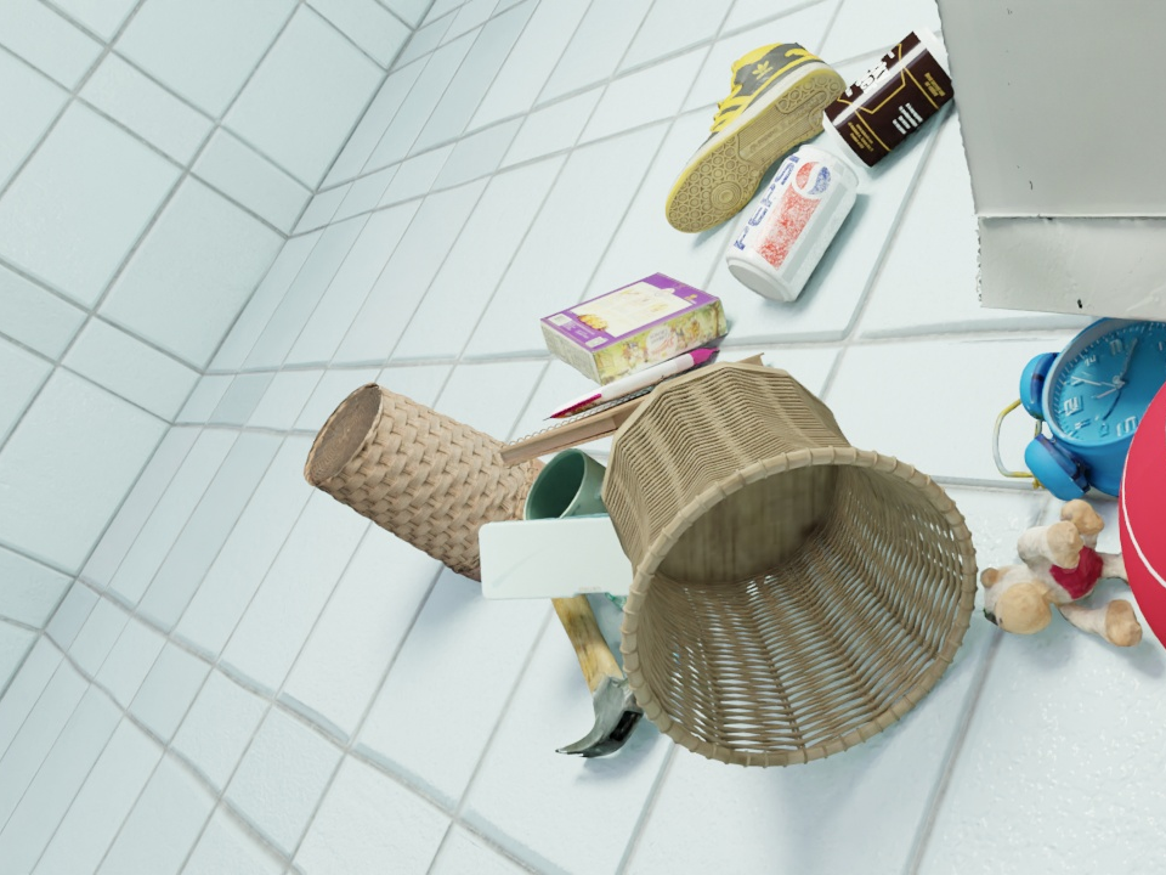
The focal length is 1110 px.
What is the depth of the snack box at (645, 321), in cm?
113.6
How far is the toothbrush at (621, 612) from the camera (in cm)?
95.7
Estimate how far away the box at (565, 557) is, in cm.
92.3
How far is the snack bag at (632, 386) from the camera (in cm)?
105.0
